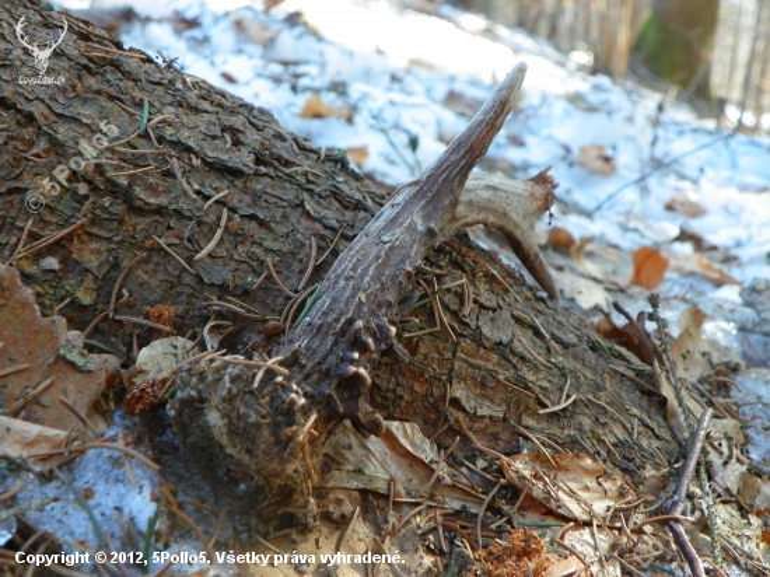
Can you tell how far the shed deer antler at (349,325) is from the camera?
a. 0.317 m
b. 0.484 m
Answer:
a
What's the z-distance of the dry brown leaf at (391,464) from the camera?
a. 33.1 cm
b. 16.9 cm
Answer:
a
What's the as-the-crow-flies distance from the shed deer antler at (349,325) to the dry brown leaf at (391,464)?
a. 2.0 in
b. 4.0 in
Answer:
a
